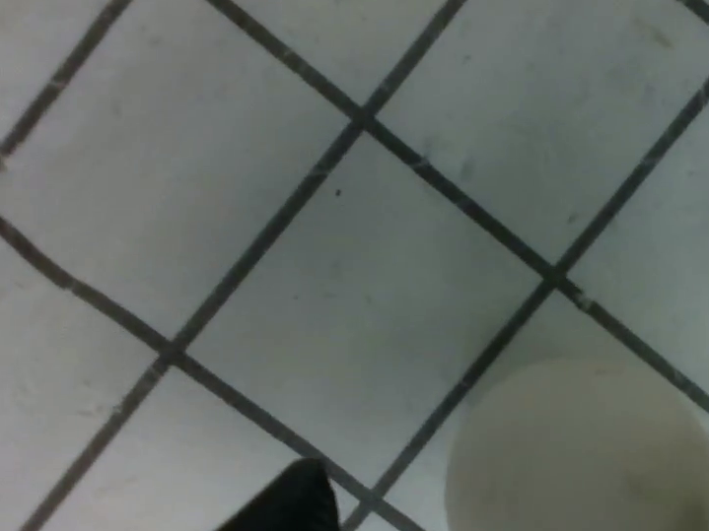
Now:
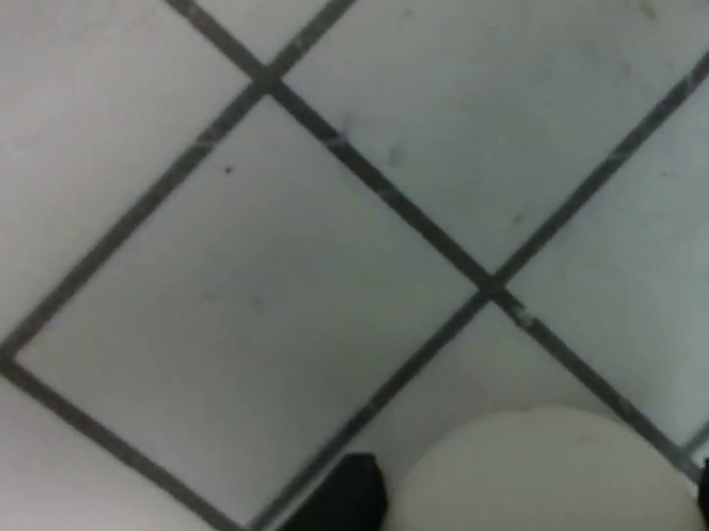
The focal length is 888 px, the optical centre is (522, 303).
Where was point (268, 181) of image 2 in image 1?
[370, 199]
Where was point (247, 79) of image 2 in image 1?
[347, 119]
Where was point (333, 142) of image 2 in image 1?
[418, 164]
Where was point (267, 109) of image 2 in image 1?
[365, 142]
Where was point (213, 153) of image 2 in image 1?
[326, 179]
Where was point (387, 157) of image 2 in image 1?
[461, 174]
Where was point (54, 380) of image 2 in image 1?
[210, 367]
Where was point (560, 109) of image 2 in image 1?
[599, 127]
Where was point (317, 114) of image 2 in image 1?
[405, 144]
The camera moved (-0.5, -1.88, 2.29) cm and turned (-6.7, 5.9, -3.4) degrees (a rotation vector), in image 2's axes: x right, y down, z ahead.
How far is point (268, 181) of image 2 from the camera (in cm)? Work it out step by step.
Same point in image 1: (370, 199)
Lens distortion: small
With the camera's turn undone = (370, 199) rotated by (6.7, -5.9, 3.4) degrees = (279, 76)
Disparity in y = 76 - 181 = -105 px
Pixels from centre = 76 - 303 = -227 px
Depth = (focal length * move down - pixels from centre * move ahead) / disparity = (888 * (-1.88) - (-227) * 2.29) / (-105) = (-1669.44 - (-519.83)) / (-105) = -1149.61 / (-105) = 10.9 cm
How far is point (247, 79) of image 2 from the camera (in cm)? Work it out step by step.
Same point in image 1: (347, 119)
Lens distortion: small
With the camera's turn undone = (347, 119) rotated by (6.7, -5.9, 3.4) degrees = (257, -13)
Disparity in y = -13 - 79 = -92 px
Pixels from centre = -13 - 303 = -316 px
Depth = (focal length * move down - pixels from centre * move ahead) / disparity = (888 * (-1.88) - (-316) * 2.29) / (-92) = (-1669.44 - (-723.64)) / (-92) = -945.8 / (-92) = 10.3 cm
